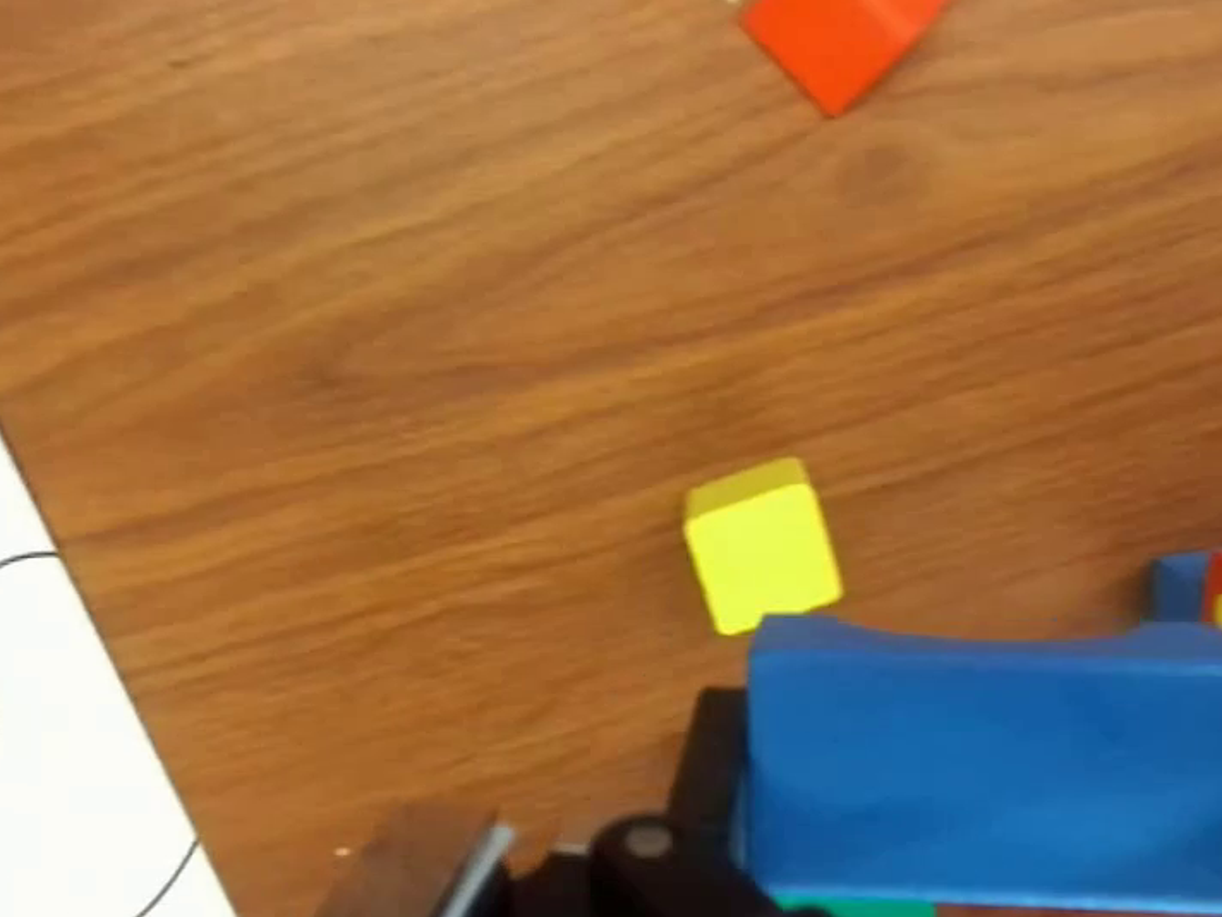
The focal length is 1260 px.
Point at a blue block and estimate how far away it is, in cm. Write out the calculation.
Location: (977, 773)
Edges: (1006, 904), (1016, 643)
Apparent size = sqrt((1016 - 1006)^2 + (904 - 643)^2) = 261 px
Actual size ≈ 3.1 cm
Depth = focal length * actual size / apparent size = 1260 * 3.1 / 261 = 15.0 cm
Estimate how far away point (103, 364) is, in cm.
29.6
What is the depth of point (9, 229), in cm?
28.5
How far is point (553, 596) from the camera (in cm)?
31.8
